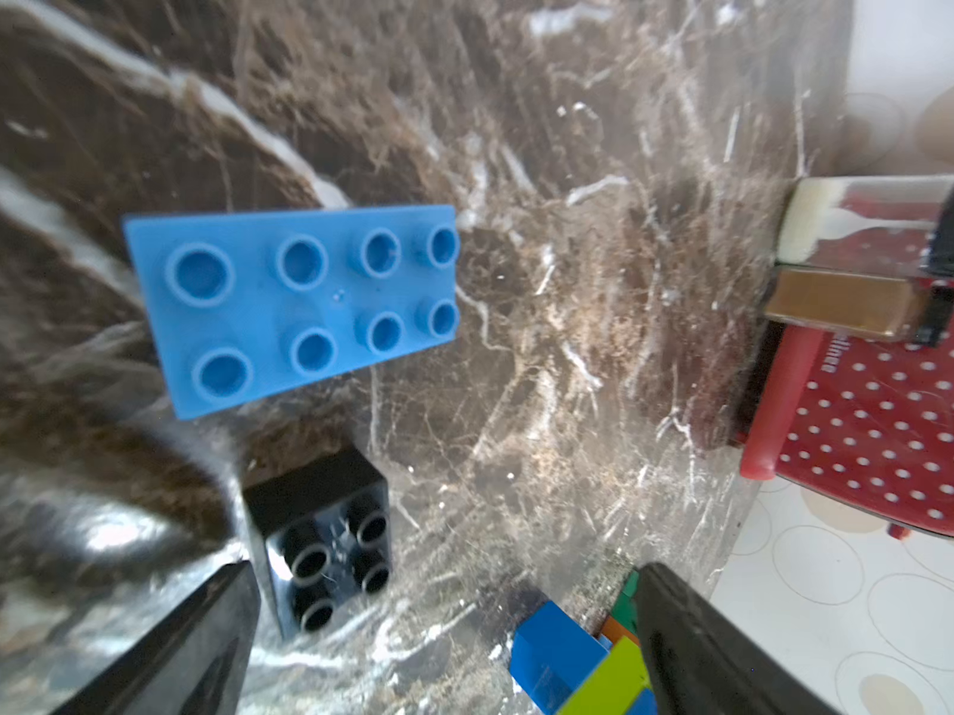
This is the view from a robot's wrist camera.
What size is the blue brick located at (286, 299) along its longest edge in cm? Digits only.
6.1

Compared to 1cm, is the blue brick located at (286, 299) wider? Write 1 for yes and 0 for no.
1

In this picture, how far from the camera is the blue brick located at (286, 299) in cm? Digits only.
7.5

